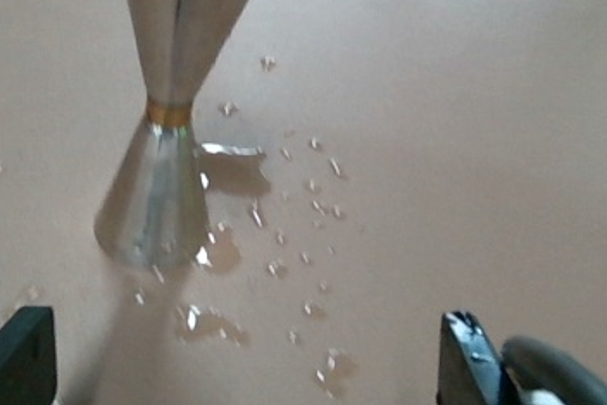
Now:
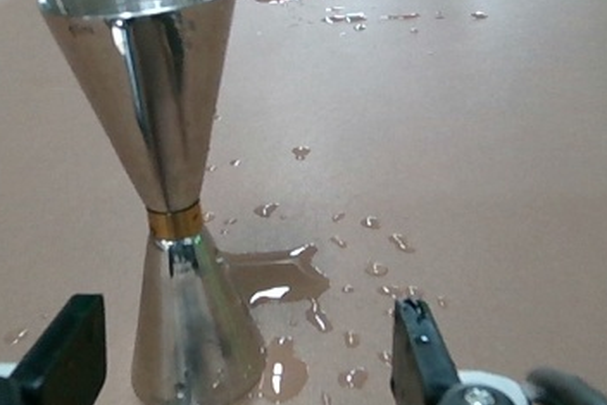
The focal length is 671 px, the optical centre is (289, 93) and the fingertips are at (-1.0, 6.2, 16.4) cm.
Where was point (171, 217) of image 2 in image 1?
[168, 109]
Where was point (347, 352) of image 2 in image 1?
[275, 248]
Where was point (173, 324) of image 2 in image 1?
[143, 194]
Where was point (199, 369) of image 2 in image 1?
[156, 234]
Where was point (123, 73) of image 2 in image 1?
out of view
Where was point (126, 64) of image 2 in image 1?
out of view
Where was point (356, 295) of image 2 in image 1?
[291, 203]
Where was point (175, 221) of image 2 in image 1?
[169, 112]
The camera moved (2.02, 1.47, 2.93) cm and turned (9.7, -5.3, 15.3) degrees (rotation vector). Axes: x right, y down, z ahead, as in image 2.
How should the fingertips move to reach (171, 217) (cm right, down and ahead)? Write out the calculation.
Match in image 1: (168, 109)
Lens distortion: small
Without the rotation = (168, 109) rotated by (-9.7, 5.3, -15.3) degrees = (252, 246)
Shift in x = 252 - 171 = 81 px
Pixels from centre = 252 - 289 = -37 px
Depth = (focal length × move right - pixels from centre × move ahead) / shift = (671 × 2.02 - (-37) × 2.93) / 81 = (1355.42 - (-108.41)) / 81 = 1463.83 / 81 = 18.1 cm
Right of the camera = (x - centre x) × depth / focal length = (171 - 289) × 18.1 / 671 = -3.2 cm
Down from the camera = (y - centre y) × depth / focal length = (217 - 93) × 18.1 / 671 = 3.3 cm
From the fingertips = (right, down, depth) - fingertips = (-3.2, 3.3, 18.1) - (-1.0, 6.2, 16.4) = (-2.2, -2.9, 1.7) cm
If I closed now, would that point be between the fingertips? no
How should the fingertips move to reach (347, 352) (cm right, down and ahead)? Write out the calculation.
Match in image 1: (275, 248)
Lens distortion: small
Without the rotation = (275, 248) rotated by (-9.7, 5.3, -15.3) degrees = (397, 363)
Shift in x = 397 - 347 = 50 px
Pixels from centre = 397 - 289 = 108 px
Depth = (focal length × move right - pixels from centre × move ahead) / shift = (671 × 2.02 - 108 × 2.93) / 50 = (1355.42 - 316.44) / 50 = 1038.98 / 50 = 20.8 cm
Right of the camera = (x - centre x) × depth / focal length = (347 - 289) × 20.8 / 671 = 1.8 cm
Down from the camera = (y - centre y) × depth / focal length = (352 - 93) × 20.8 / 671 = 8.0 cm
From the fingertips = (right, down, depth) - fingertips = (1.8, 8.0, 20.8) - (-1.0, 6.2, 16.4) = (2.8, 1.8, 4.4) cm
If I closed now, would that point be between the fingertips? no
